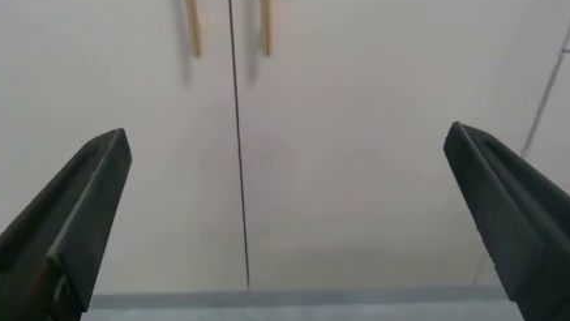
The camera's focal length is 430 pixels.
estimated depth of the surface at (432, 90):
54.6 centimetres
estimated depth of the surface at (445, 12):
48.7 centimetres
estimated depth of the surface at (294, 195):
63.3 centimetres
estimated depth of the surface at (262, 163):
59.5 centimetres
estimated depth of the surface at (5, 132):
53.3 centimetres
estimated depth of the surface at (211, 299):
84.8 centimetres
